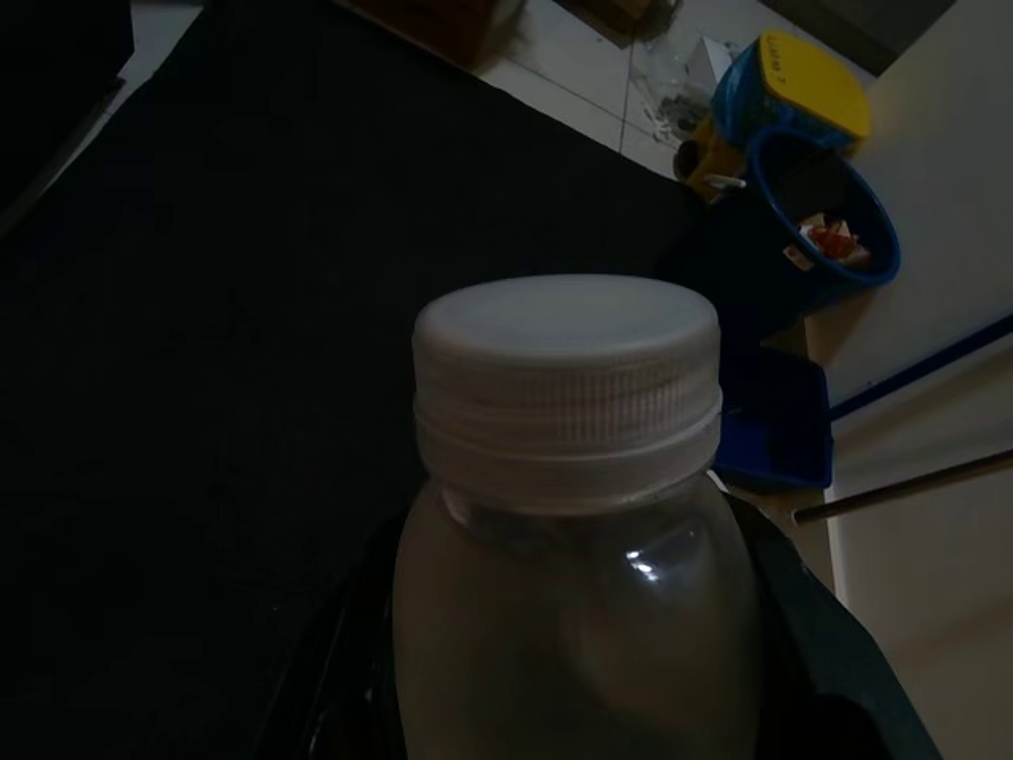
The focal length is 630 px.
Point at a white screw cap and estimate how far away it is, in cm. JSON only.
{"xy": [565, 388], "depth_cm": 6.2}
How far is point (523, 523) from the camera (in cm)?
6.3
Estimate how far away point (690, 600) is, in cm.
6.7
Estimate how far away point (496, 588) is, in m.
0.07
